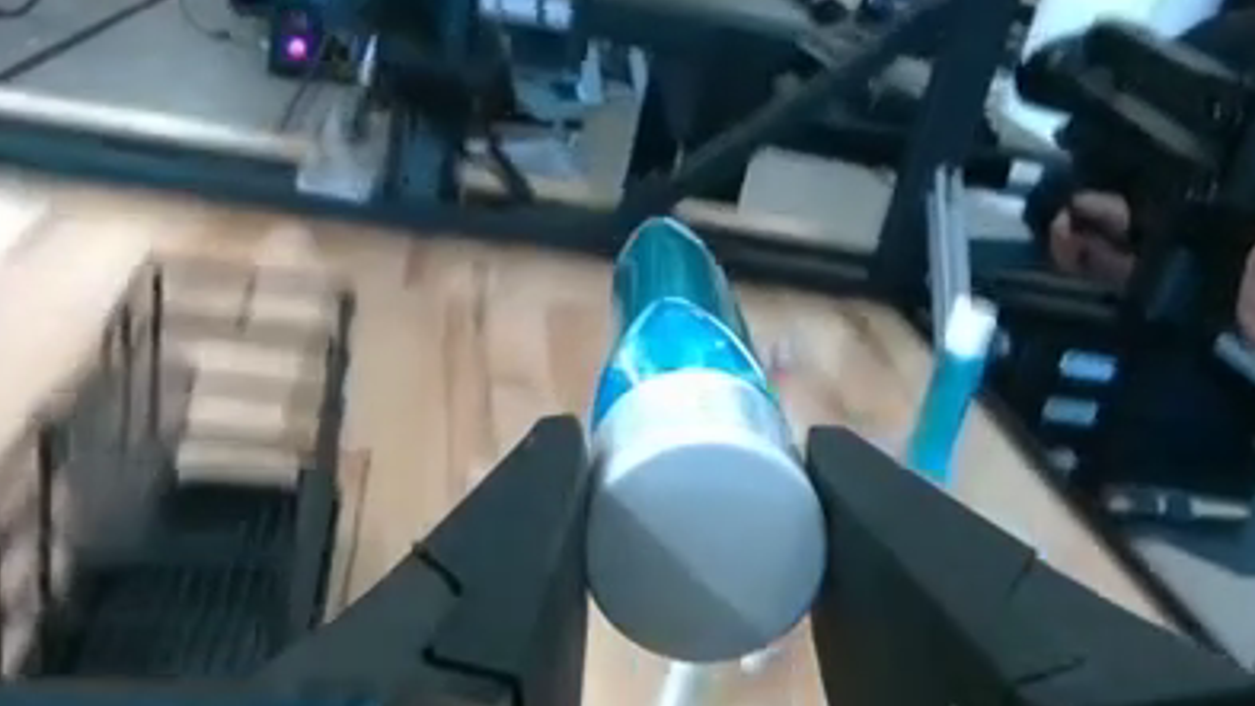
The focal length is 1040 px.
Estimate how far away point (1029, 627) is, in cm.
6.4
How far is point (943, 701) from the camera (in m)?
0.07
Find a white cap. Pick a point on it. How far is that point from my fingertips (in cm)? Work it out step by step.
Where the fingertips would meet: at (692, 468), depth ≈ 11.0 cm
White cap: at (704, 512), depth ≈ 9.0 cm
Forward = object depth − fingertip depth = 9.0 − 11.0 = -2.0 cm
Right of the fingertips ≈ -0.1 cm
Down from the fingertips ≈ 0.0 cm
Total distance = √(forward² + right² + down²) = √((-2.0)² + (-0.1)² + 0.0²) = 2.0 cm
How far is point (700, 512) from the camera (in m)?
0.09
